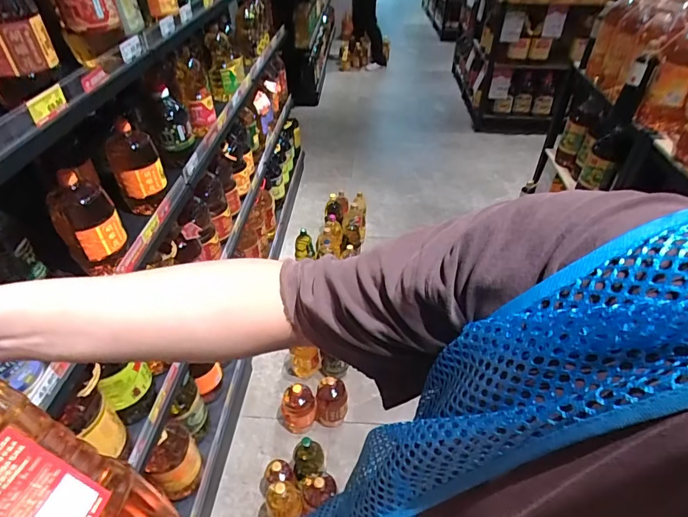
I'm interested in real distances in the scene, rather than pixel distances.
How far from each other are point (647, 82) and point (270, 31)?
2.06 meters

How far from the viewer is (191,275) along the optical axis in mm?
376

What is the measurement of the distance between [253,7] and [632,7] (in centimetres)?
180.8

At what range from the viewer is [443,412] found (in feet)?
0.91

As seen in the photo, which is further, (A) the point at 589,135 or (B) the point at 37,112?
(A) the point at 589,135

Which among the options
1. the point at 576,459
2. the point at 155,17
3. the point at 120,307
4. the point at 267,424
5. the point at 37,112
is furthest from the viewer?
the point at 267,424

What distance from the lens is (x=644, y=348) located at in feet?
0.63

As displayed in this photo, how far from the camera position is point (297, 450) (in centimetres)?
135.0

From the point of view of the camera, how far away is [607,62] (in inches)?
57.92

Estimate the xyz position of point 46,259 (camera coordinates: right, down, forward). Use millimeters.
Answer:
(-664, 3, 953)

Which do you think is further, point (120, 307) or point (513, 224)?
point (120, 307)

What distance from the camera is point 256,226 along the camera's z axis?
79.80 inches

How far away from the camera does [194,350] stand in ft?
1.22

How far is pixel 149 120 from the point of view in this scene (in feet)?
4.41

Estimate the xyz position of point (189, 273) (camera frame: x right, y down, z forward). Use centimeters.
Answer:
(-13.6, 1.4, 37.5)

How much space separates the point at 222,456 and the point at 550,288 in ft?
4.89

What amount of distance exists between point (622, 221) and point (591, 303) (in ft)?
0.16

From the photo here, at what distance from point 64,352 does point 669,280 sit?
391 mm

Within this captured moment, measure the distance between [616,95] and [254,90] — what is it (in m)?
1.55

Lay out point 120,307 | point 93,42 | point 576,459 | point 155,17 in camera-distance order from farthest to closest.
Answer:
1. point 155,17
2. point 93,42
3. point 120,307
4. point 576,459

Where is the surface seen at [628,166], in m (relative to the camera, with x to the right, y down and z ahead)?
(0.937, -0.303, 1.406)

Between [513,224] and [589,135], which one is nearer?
[513,224]

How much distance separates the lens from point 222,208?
165.0cm
